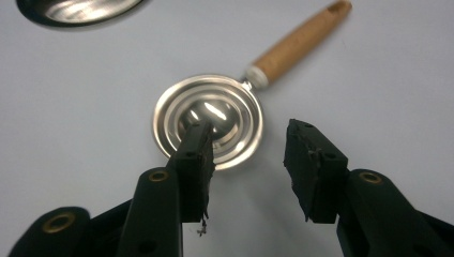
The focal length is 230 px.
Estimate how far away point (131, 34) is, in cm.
20.7
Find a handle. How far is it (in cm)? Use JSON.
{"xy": [274, 62], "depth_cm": 16.6}
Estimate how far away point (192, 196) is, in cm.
7.6
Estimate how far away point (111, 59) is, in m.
0.20
